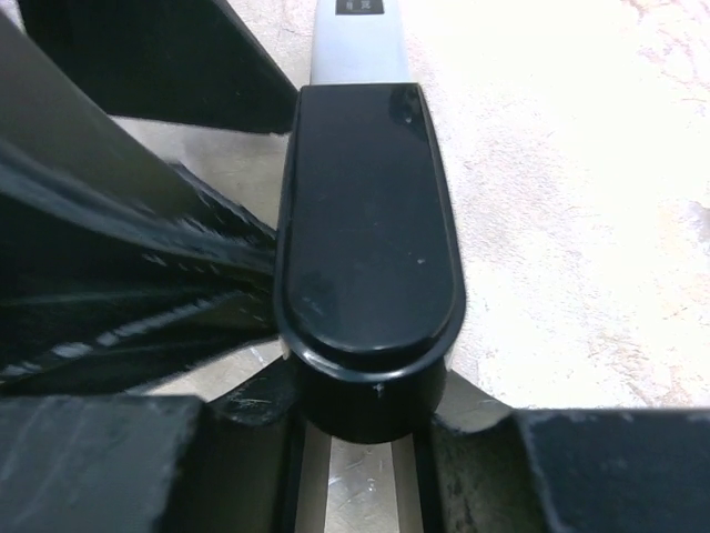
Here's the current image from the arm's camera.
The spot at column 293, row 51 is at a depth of 7 in.
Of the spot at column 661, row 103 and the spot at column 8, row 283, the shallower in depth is the spot at column 8, row 283.
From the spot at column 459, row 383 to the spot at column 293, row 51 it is 6 in.
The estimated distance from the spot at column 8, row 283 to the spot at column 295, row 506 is 2 in.
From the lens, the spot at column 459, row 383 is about 3 in away.
